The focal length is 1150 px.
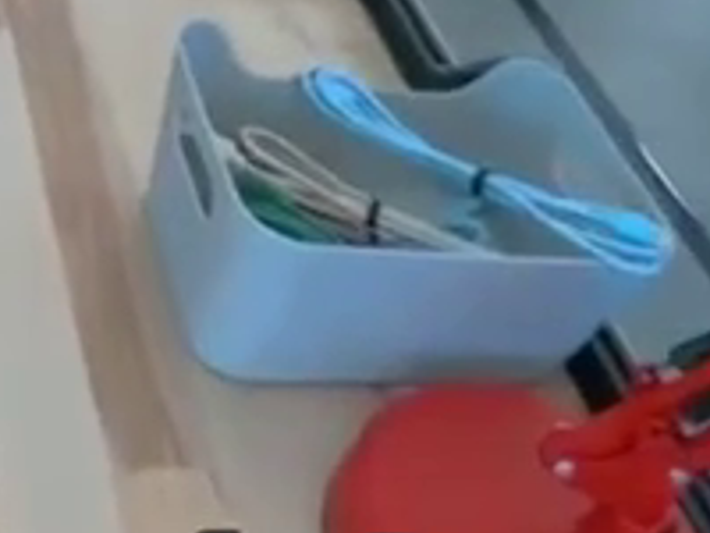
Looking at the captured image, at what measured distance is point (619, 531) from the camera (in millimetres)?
420

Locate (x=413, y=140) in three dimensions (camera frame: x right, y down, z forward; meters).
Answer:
(0.023, -0.052, 0.509)

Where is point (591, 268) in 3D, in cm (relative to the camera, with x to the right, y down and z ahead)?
(8.8, 0.2, 46.4)

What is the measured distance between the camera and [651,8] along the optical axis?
340.3cm

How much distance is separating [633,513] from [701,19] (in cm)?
325.1

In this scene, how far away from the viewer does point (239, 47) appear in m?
0.654

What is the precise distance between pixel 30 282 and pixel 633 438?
23.7 cm

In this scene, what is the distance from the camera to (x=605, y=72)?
303.3 cm

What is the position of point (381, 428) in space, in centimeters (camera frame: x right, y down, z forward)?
(0.9, 6.1, 44.0)

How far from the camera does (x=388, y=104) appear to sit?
56.2 cm

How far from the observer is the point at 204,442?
0.434m

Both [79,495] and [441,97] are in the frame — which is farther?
[441,97]

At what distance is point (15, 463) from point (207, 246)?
110 mm

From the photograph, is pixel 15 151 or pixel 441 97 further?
pixel 441 97

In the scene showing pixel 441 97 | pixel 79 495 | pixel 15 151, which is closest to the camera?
pixel 79 495

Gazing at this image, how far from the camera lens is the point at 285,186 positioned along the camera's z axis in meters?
0.507

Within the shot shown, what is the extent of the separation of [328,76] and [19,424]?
21.5 centimetres

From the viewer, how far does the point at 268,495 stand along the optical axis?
16.79 inches

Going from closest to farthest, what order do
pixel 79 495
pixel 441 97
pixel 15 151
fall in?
pixel 79 495 < pixel 15 151 < pixel 441 97

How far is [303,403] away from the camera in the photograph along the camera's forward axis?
0.468 m

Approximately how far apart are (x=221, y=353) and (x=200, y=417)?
27 mm

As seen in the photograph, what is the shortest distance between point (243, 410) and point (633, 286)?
6.37 inches
